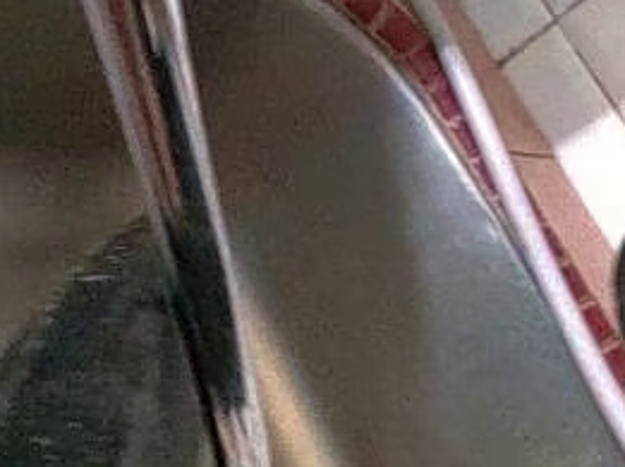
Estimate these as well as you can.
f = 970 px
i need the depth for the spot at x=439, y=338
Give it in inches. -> ~15.7 in.
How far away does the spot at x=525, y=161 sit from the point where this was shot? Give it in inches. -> ~16.8 in.
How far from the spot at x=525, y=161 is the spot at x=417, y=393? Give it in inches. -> ~4.5 in.
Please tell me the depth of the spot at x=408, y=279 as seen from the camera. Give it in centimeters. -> ~40.6 cm.
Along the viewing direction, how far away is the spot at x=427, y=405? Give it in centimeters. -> ~40.2 cm.
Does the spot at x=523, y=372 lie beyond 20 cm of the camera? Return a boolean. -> True
